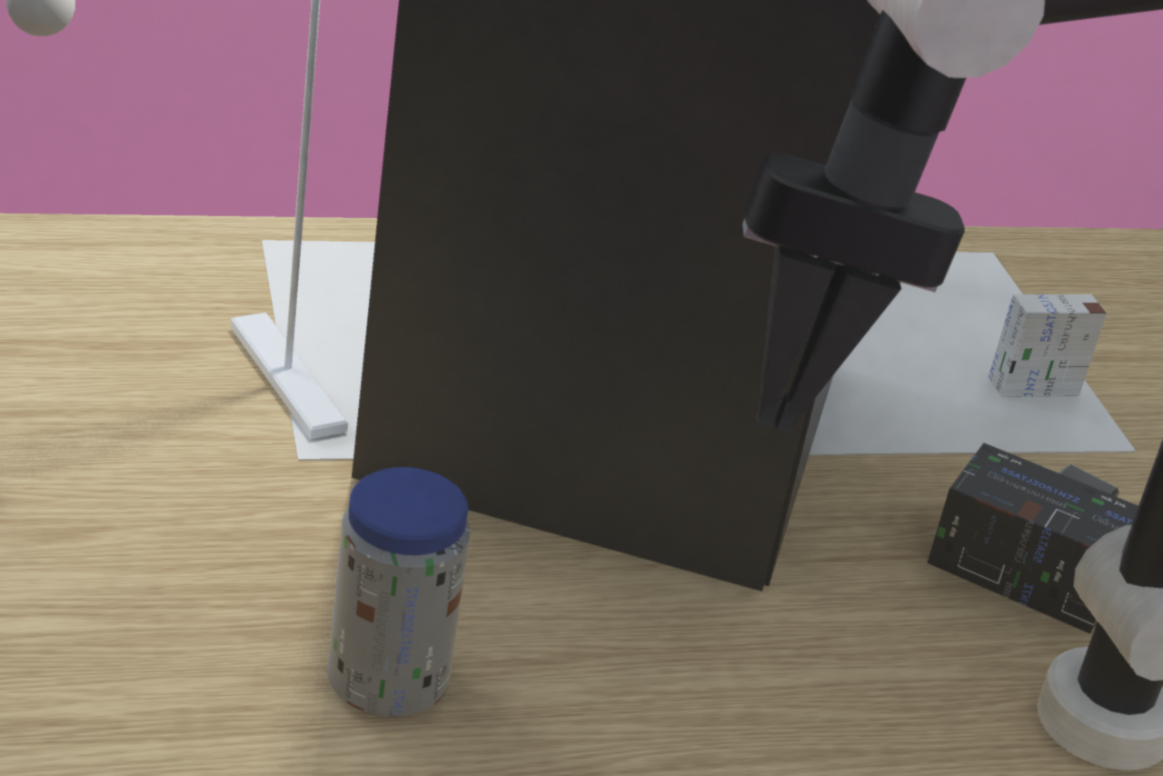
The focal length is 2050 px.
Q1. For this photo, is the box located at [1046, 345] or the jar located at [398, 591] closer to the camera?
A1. The jar

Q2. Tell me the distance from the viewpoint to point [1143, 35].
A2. Approximately 4.97 metres

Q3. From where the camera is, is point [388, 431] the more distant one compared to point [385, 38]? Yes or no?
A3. No

